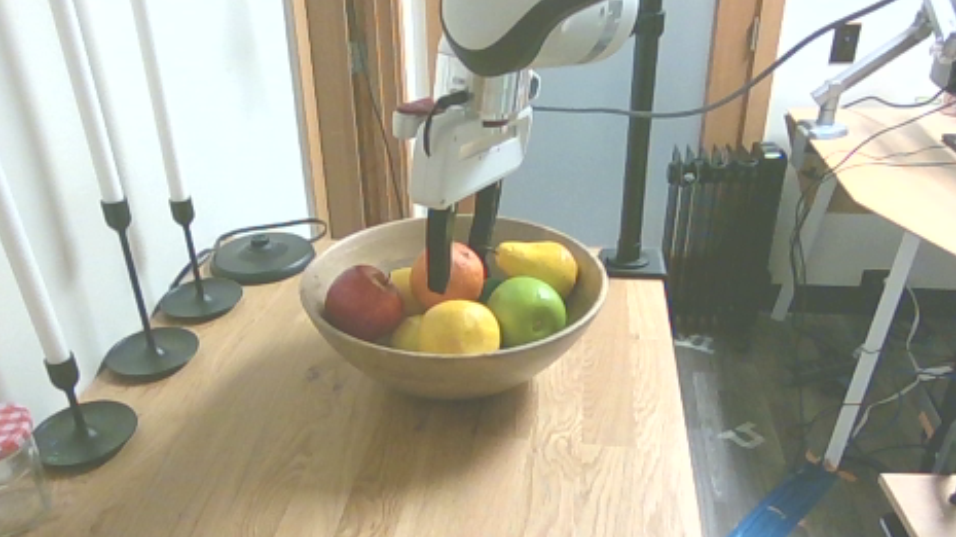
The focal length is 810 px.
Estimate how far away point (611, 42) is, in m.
0.651
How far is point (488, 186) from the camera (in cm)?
83.3
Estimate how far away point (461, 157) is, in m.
0.727
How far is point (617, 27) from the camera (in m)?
0.642
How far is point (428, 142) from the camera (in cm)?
69.1
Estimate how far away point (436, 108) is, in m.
0.687
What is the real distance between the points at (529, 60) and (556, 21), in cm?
4.2
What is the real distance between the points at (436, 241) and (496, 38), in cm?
23.6
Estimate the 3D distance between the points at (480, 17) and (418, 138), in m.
0.144
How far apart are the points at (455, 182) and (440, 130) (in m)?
0.052
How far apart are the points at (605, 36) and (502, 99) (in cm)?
11.4
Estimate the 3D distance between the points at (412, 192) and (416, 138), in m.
0.047
